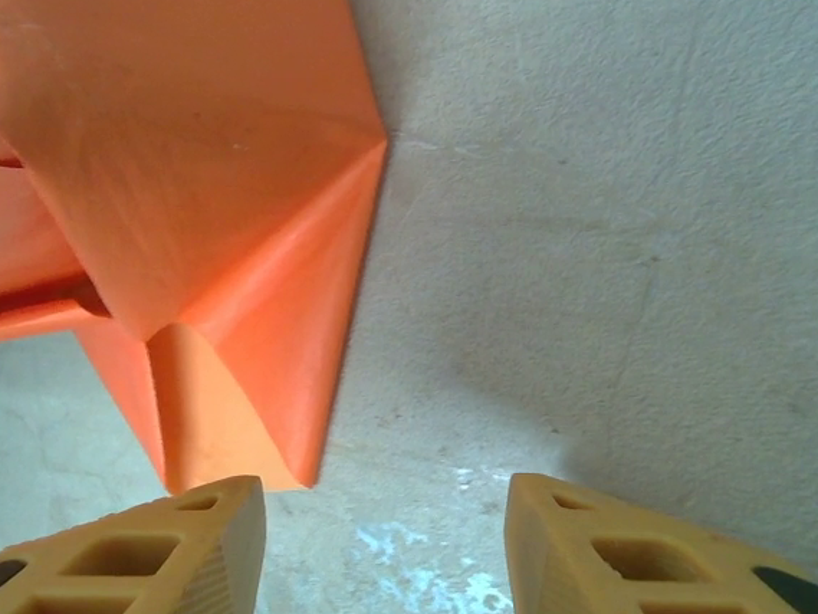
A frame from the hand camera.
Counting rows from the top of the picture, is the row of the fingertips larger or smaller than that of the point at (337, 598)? smaller
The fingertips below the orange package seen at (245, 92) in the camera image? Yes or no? yes
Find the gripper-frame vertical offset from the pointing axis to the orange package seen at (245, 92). up 6.1 centimetres
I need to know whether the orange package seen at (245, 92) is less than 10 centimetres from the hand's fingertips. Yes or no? yes
